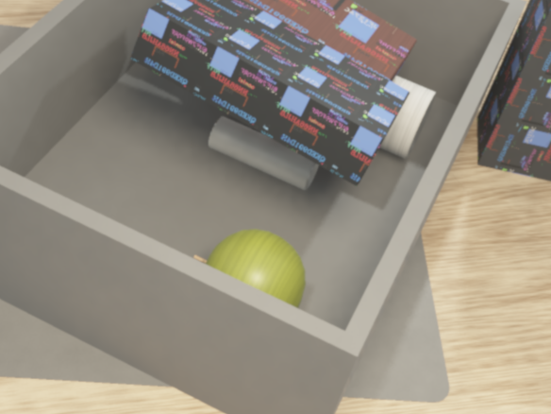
the point at (46, 122) depth estimate	695 mm
the box at (270, 77) depth estimate	590 mm
the cylinder at (261, 152) depth from viewpoint	728 mm
the point at (301, 291) depth from viewpoint	609 mm
the point at (163, 98) distance from lens	785 mm
the point at (431, 165) depth estimate	611 mm
